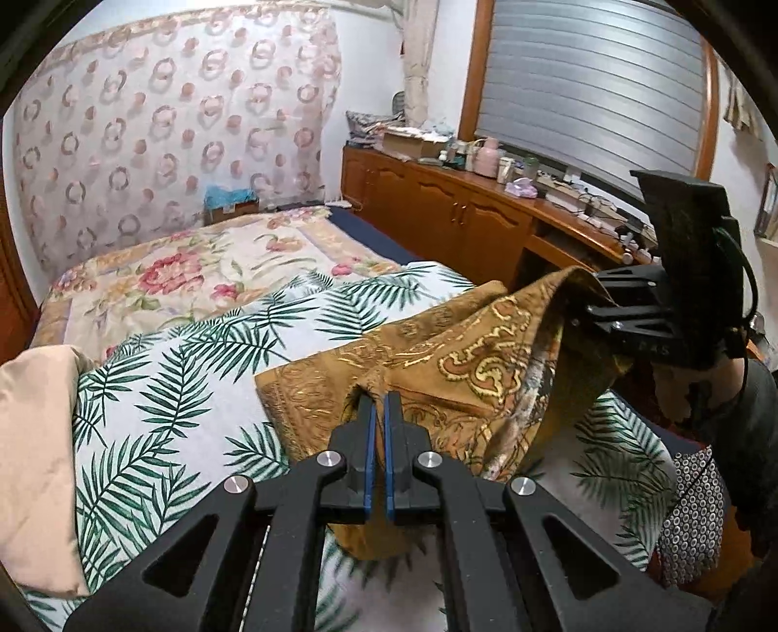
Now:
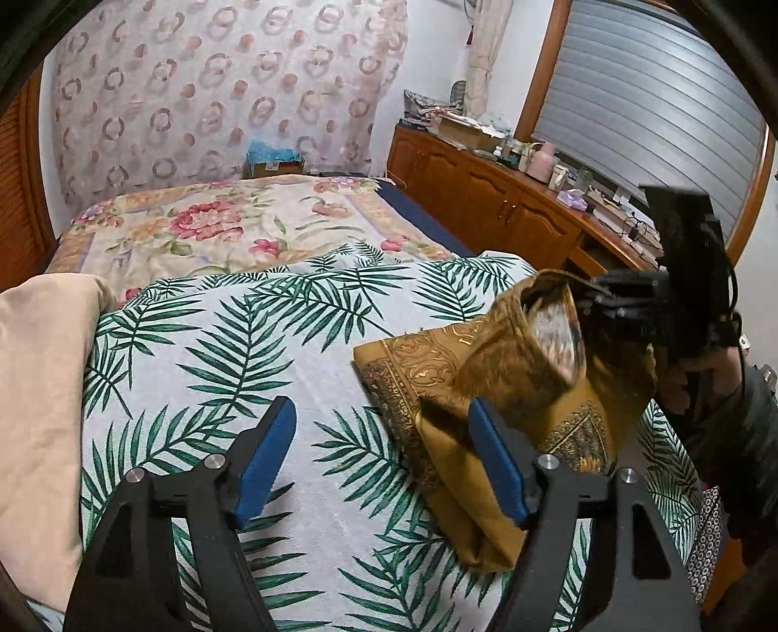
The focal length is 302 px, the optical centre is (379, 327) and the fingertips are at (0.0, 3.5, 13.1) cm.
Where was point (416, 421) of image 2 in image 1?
[290, 430]
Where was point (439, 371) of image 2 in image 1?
[315, 387]
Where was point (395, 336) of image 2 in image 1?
[289, 362]
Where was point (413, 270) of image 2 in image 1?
[319, 299]
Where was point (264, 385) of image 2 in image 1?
[192, 413]
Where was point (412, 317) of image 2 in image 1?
[312, 343]
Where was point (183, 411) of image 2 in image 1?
[139, 438]
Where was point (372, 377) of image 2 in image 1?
[265, 398]
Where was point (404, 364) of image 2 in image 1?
[290, 385]
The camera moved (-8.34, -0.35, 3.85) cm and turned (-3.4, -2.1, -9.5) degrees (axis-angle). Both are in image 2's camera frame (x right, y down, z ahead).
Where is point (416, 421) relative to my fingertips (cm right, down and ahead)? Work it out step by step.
Match in image 1: (290, 430)
Lens distortion: too large to triangulate
Depth ≈ 15.8 cm
Right of the camera ≈ 2.0 cm
Down from the camera ≈ 5.2 cm
Offset = (right, down, depth) − fingertips = (2.0, 5.2, 15.8) − (0.0, 3.5, 13.1) = (2.0, 1.7, 2.7) cm
Between the fingers? no
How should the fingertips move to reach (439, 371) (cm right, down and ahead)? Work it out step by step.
Match in image 1: (315, 387)
Lens distortion: small
With the camera's turn undone = (315, 387) rotated by (3.4, 2.1, 9.5) degrees = (320, 358)
Shift in x = 320 − 439 = -119 px
Pixels from centre = 320 − 379 = -59 px
Depth = (focal length × move right − pixels from centre × move ahead) / shift = (302 × (-8.34) − (-59) × 3.85) / (-119) = (-2518.68 − (-227.15)) / (-119) = -2291.53 / (-119) = 19.3 cm
Right of the camera = (x − centre x) × depth / focal length = (439 − 379) × 19.3 / 302 = 3.8 cm
Down from the camera = (y − centre y) × depth / focal length = (371 − 327) × 19.3 / 302 = 2.8 cm
Offset = (right, down, depth) − fingertips = (3.8, 2.8, 19.3) − (0.0, 3.5, 13.1) = (3.8, -0.7, 6.2) cm
Between the fingers? no
